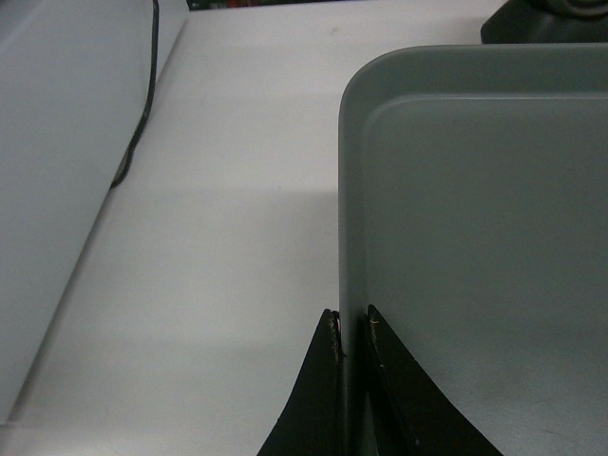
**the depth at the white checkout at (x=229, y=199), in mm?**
268

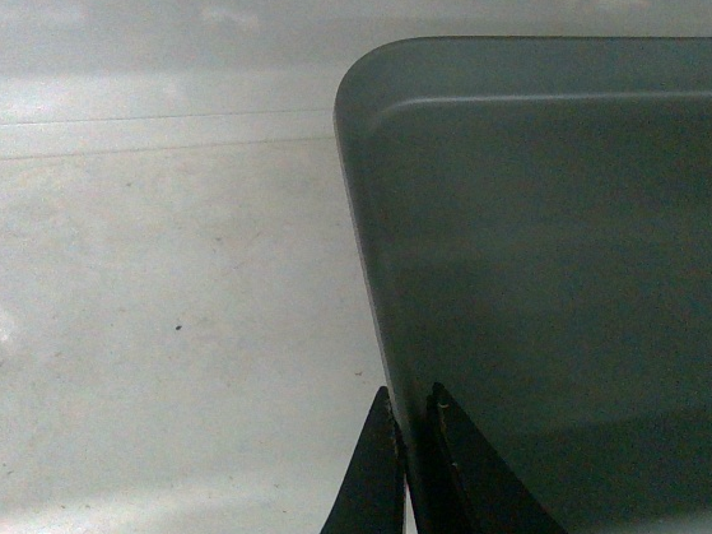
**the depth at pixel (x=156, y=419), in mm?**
205

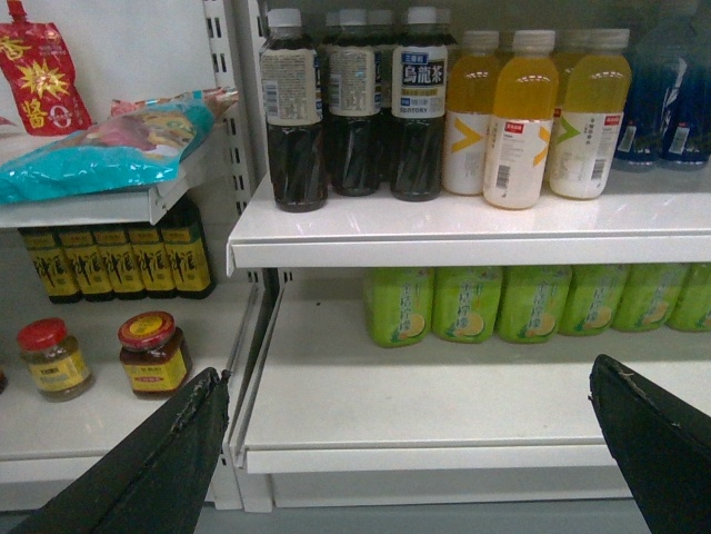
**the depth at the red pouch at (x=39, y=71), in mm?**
647

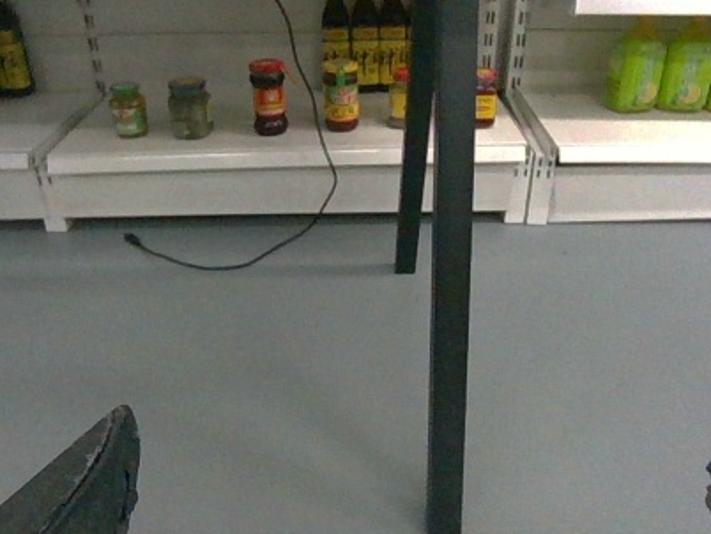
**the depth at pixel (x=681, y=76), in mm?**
1434

